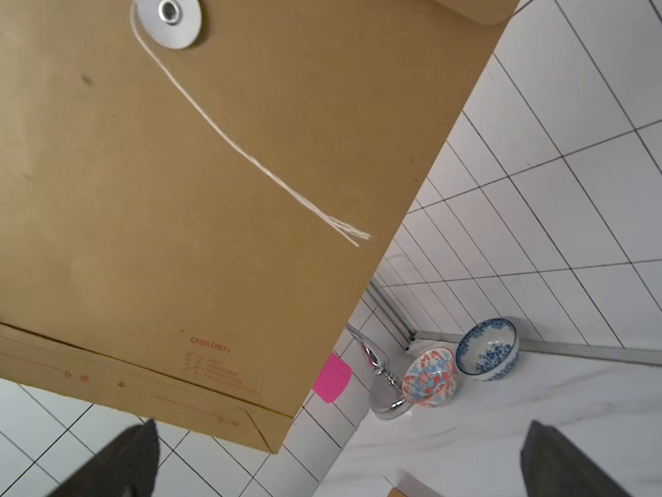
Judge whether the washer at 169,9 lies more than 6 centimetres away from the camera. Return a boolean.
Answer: true
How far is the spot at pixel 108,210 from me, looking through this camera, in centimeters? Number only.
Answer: 20.8
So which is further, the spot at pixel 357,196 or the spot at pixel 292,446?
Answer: spot at pixel 292,446
